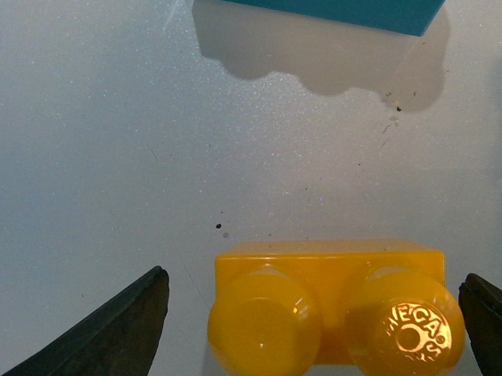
The gap between the jaw tips and the yellow block located at column 328, row 311 is about 1.3cm.
